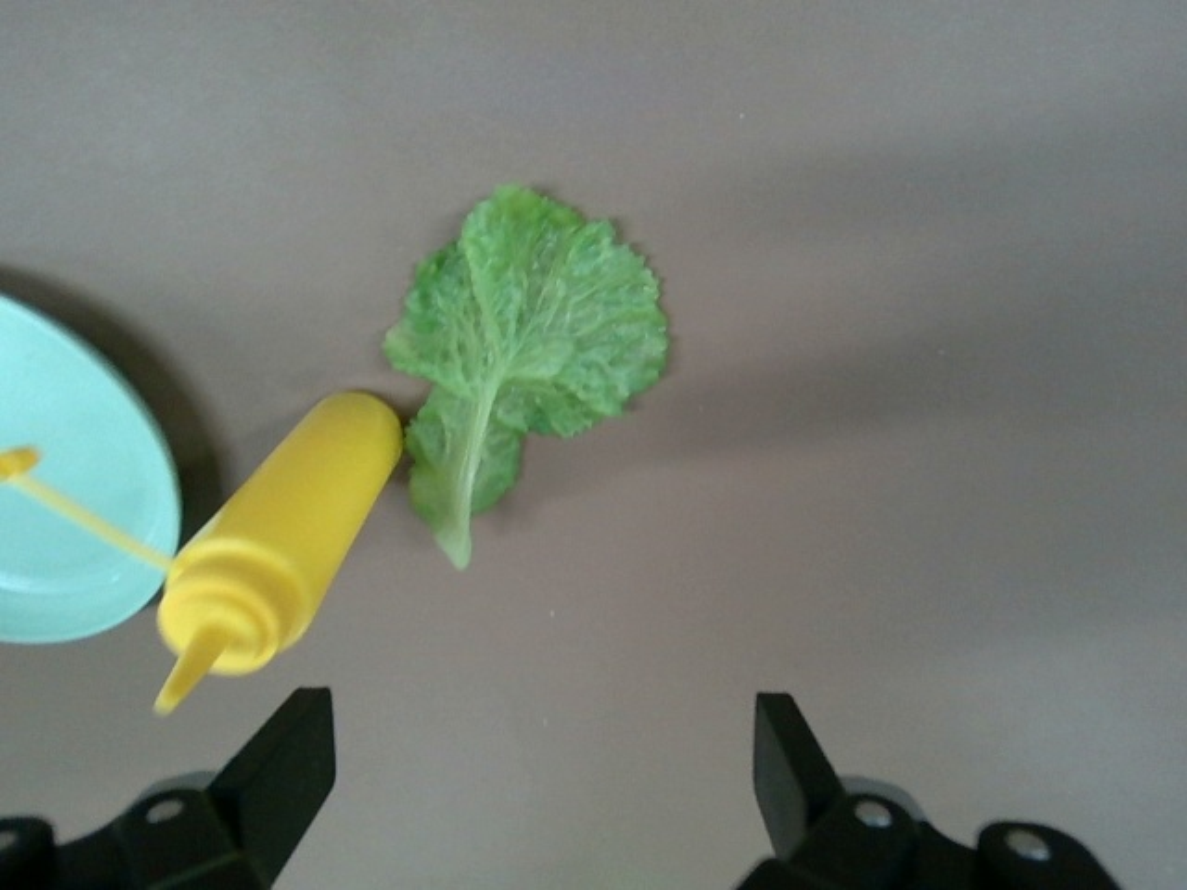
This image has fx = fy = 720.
Measuring how far the green lettuce leaf is from the yellow squeeze bottle located at (245, 584), with the tape's end hooked on the green lettuce leaf, which way does the tape run across the photo: left or right?
=> left
If this image were shown on a transparent display and viewed from its back, is the yellow squeeze bottle located at (245, 584) to the right or left of the green lettuce leaf?
=> right
The mint-green plate located at (67, 584) would fall on which page of a book spread, right or left, if the image is printed as-is?
=> left
